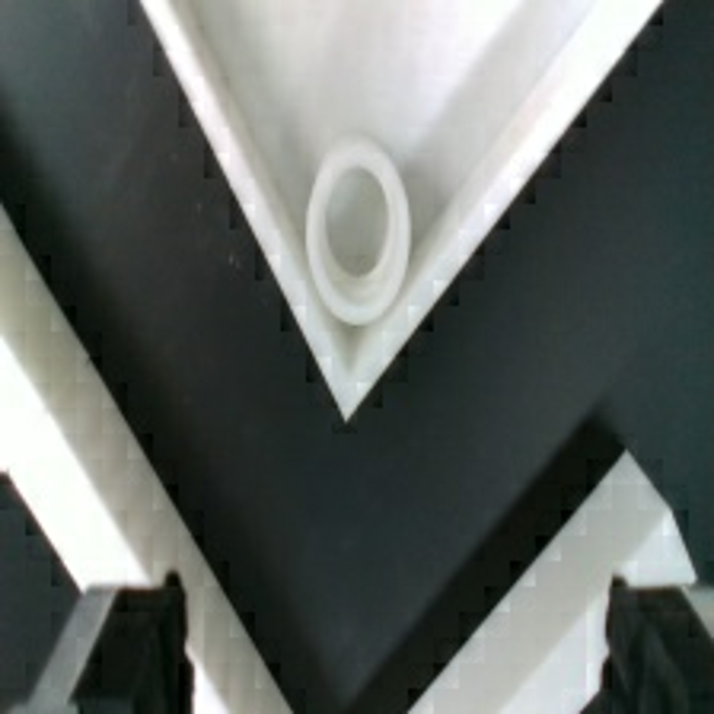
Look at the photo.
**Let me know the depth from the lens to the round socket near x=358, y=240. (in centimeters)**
18.2 centimeters

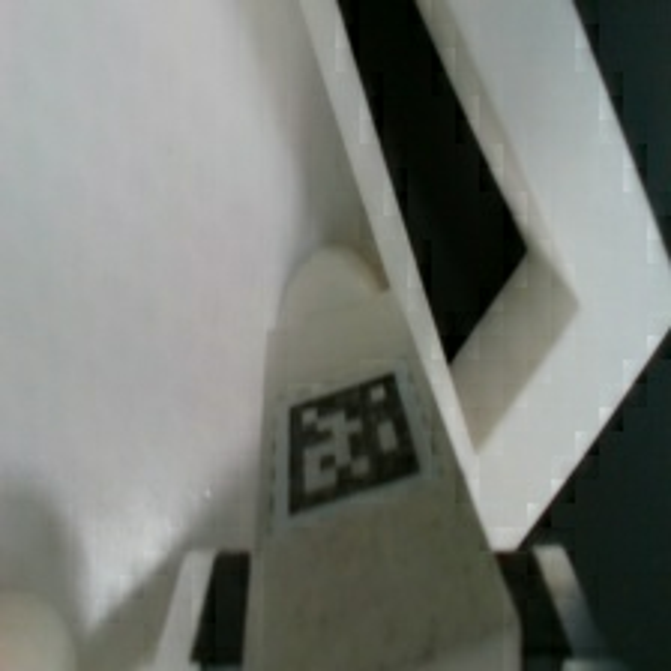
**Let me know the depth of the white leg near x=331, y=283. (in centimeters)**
12.0 centimeters

